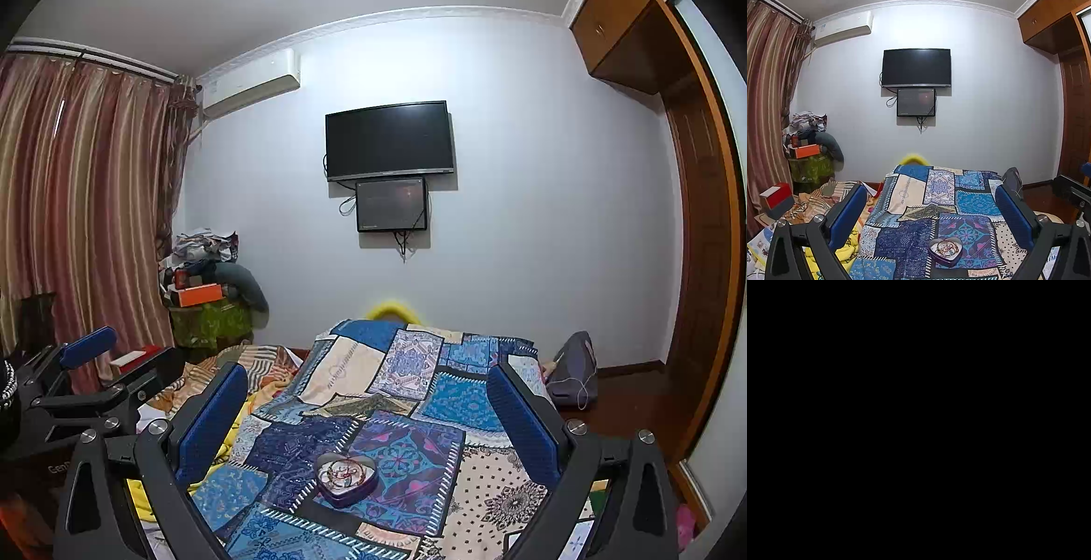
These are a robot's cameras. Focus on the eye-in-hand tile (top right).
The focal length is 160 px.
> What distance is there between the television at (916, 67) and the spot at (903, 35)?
1.6 ft
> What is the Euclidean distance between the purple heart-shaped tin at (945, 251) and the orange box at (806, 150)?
4.9 ft
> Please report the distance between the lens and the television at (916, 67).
4.8 ft
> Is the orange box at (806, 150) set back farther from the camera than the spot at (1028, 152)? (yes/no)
No
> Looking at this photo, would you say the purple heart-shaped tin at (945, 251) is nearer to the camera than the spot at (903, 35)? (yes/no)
Yes
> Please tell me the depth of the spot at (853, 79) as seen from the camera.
5.2 ft
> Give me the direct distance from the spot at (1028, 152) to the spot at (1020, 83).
2.9 ft
